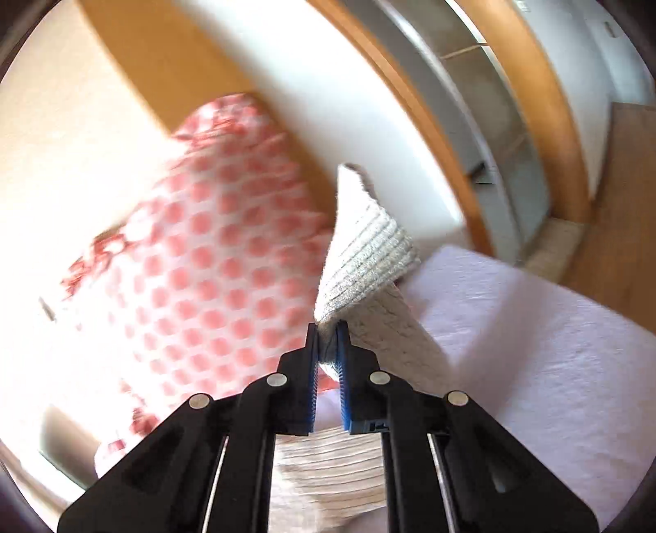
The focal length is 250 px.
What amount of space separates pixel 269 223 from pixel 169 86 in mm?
303

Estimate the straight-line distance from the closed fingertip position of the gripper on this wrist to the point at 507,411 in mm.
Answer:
201

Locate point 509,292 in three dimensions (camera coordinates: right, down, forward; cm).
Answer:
(23.6, 3.3, 26.4)

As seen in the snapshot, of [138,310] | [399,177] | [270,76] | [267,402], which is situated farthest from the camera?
[399,177]

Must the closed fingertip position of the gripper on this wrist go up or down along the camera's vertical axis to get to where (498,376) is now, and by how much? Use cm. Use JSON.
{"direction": "down", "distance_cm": 7.6}

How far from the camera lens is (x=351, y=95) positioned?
35.9 centimetres

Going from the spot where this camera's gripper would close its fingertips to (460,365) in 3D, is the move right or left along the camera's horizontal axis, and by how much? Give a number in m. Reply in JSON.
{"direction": "right", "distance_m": 0.150}

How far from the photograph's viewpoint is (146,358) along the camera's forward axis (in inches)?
11.10

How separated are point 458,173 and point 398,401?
0.511 m

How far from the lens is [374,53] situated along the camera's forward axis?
0.330 m

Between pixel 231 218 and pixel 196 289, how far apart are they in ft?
0.324

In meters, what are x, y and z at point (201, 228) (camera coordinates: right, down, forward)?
(-0.152, -0.047, 0.276)

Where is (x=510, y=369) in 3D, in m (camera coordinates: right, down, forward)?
(0.190, 0.106, 0.195)

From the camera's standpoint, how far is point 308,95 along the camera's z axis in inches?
13.37

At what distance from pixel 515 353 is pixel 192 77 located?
0.585 m

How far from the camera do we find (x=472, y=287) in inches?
12.41

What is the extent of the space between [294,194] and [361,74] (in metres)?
0.262

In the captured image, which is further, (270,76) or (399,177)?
(399,177)

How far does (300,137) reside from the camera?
35.2 centimetres

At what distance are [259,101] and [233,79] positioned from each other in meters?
0.066

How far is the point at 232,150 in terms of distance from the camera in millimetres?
290

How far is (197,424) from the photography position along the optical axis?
5.1cm

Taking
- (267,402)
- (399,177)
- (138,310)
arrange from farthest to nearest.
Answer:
1. (399,177)
2. (138,310)
3. (267,402)

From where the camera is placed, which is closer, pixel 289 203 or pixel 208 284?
pixel 208 284

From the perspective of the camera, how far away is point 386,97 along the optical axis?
1.229 feet

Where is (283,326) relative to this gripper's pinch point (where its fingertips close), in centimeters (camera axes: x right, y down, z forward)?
(-6.0, 4.2, 19.7)

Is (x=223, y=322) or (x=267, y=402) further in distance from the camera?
(x=223, y=322)
